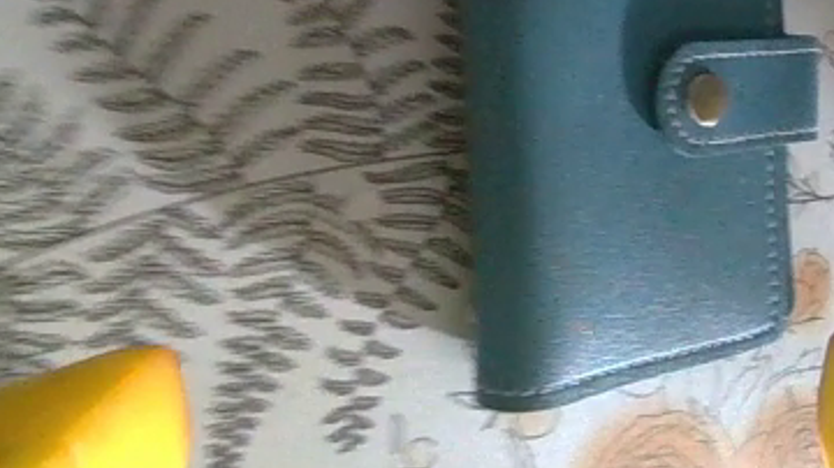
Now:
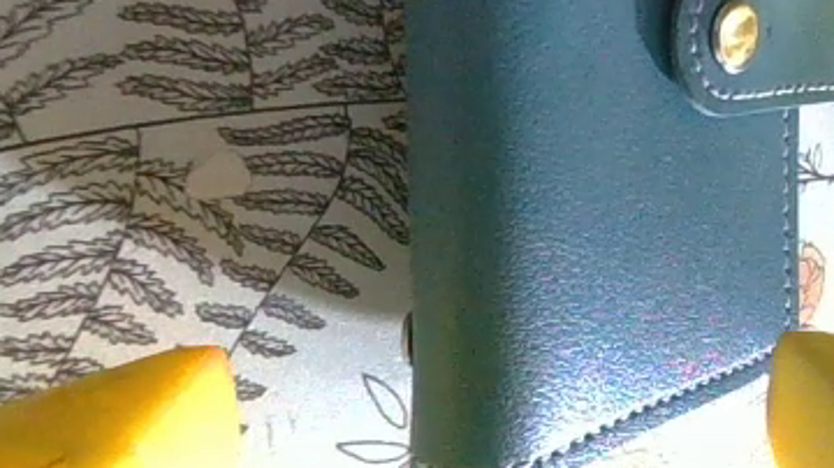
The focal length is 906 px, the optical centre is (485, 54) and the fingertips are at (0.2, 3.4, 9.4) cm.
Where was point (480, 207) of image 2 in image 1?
[514, 226]
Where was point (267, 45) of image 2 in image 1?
[392, 115]
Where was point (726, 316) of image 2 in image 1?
[717, 302]
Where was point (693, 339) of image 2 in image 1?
[688, 317]
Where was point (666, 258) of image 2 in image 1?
[660, 259]
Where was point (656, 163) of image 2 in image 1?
[647, 191]
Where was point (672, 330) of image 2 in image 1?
[669, 310]
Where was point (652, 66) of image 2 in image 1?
[642, 123]
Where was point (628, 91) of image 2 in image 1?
[622, 142]
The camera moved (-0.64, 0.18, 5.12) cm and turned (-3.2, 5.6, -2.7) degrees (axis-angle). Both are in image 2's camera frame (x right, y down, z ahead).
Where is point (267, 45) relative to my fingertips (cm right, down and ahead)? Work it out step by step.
Same point in image 1: (392, 115)
Lens distortion: small
Corrected for the turn = (392, 115) rotated by (3.2, -5.6, 2.7) degrees = (300, 58)
Shift in x = 300 - 267 = 33 px
Pixels from centre = 300 - 485 = -185 px
Depth = (focal length × move right - pixels from centre × move ahead) / shift = (906 × (-0.64) - (-185) × 5.12) / 33 = (-579.84 - (-947.2)) / 33 = 367.36 / 33 = 11.1 cm
Right of the camera = (x - centre x) × depth / focal length = (267 - 485) × 11.1 / 906 = -2.7 cm
Down from the camera = (y - centre y) × depth / focal length = (45 - 54) × 11.1 / 906 = -0.1 cm
From the fingertips = (right, down, depth) - fingertips = (-2.7, -0.1, 11.1) - (0.2, 3.4, 9.4) = (-2.9, -3.5, 1.7) cm
Would closing now pinch that exact spot? no
